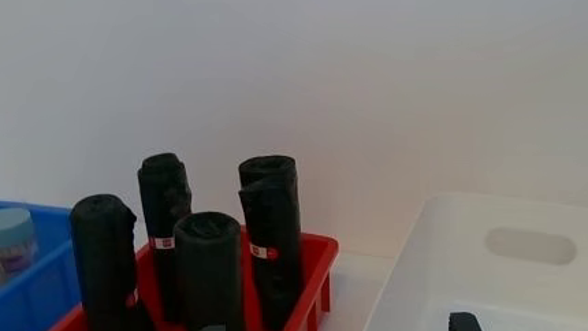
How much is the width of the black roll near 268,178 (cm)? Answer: 4.2 cm.
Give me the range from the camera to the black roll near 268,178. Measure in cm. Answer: 42.7 cm.
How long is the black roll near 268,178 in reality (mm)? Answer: 157 mm.
